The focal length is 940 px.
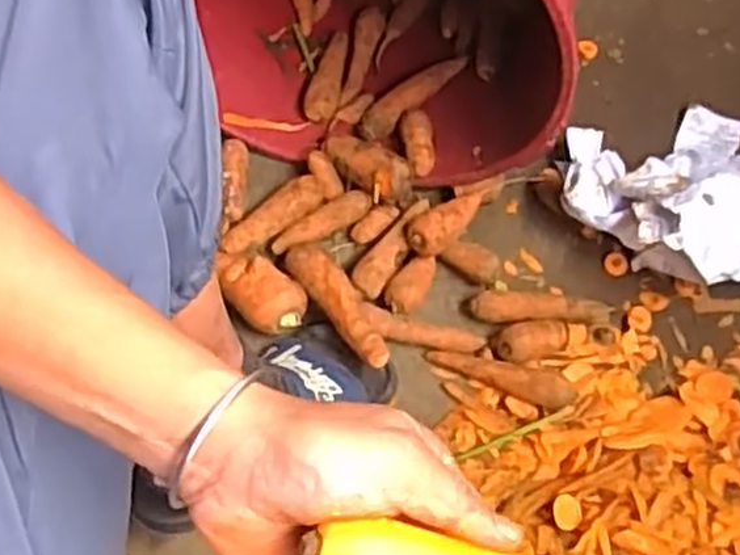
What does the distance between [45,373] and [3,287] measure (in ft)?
0.122

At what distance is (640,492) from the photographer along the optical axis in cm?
82.8

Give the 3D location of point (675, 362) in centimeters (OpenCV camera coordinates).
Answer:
(30.2, 8.5, 92.4)

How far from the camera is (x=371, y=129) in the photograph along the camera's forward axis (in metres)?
1.011

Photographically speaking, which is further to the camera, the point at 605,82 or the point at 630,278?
the point at 605,82

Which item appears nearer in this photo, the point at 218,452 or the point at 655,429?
the point at 218,452

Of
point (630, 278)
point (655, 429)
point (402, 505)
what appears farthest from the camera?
point (630, 278)

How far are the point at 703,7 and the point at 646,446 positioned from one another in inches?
22.59

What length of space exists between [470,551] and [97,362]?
0.164 meters

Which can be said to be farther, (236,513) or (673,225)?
(673,225)

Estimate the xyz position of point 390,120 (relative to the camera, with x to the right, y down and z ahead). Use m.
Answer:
(0.022, -0.169, 1.010)

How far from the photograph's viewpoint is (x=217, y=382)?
36.6cm

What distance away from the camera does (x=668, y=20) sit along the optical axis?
3.697ft

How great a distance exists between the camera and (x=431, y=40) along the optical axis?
105.7cm

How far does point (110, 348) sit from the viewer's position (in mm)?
367

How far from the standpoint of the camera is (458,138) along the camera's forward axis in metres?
0.997

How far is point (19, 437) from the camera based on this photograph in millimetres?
435

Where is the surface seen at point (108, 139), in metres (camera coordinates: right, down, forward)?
(-0.125, -0.066, 0.452)

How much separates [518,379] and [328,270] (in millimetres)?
211

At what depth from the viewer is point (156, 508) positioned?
786 mm

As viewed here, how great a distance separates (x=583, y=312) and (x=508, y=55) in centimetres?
28.5

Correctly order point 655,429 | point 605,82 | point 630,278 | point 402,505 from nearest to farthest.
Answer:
point 402,505
point 655,429
point 630,278
point 605,82

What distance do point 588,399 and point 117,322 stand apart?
619 millimetres
